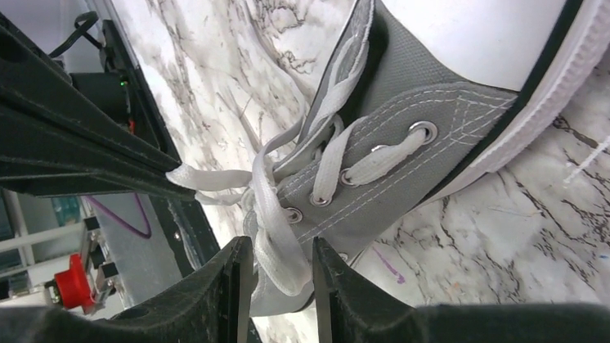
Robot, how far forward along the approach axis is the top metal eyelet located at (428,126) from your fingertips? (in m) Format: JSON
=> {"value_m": 0.014}
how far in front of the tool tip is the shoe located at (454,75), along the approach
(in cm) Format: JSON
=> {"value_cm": 1.9}
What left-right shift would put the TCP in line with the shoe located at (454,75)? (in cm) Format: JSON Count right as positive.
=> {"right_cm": 5.5}
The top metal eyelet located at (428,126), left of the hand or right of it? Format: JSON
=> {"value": "right"}
